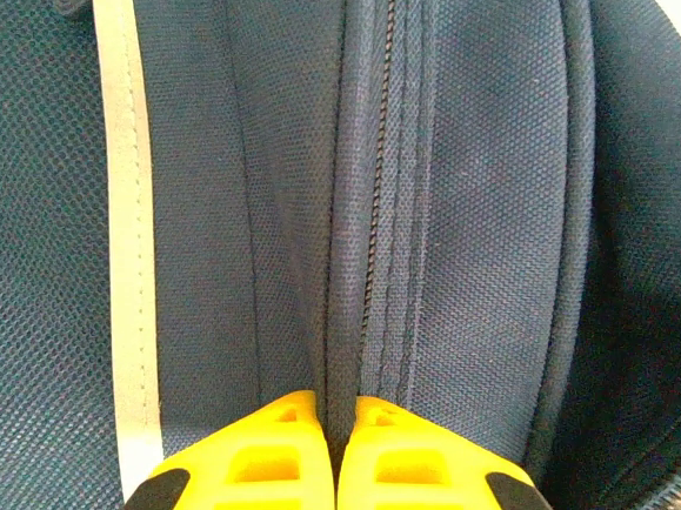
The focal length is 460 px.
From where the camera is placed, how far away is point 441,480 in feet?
0.220

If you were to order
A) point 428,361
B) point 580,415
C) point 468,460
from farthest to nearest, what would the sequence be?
point 580,415, point 428,361, point 468,460

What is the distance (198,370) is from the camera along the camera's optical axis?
0.369 feet

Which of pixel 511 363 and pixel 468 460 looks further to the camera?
pixel 511 363

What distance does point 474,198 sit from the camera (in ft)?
0.303

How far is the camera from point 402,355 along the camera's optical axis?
8.9 cm

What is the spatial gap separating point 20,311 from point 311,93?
0.096 metres

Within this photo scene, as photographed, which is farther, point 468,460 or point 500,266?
point 500,266

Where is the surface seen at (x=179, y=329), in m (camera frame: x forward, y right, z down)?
(0.112, -0.039, 0.018)

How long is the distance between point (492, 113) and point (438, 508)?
7.2 cm

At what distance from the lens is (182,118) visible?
0.109 metres

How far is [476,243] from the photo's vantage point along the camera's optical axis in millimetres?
94

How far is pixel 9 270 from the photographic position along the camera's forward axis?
11.7 cm

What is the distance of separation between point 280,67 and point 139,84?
4.5cm

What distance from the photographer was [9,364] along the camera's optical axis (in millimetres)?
115

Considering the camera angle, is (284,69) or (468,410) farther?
(468,410)

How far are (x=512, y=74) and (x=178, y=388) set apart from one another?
0.340ft

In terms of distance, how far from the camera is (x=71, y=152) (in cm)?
11.4

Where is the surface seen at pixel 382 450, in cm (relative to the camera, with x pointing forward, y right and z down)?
(7.0, 0.6, 3.0)

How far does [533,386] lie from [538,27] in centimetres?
7.7

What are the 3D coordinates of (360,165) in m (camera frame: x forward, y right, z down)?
(0.075, 0.003, -0.015)

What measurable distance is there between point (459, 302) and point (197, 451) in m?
0.057

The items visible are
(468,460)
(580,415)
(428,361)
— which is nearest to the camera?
(468,460)
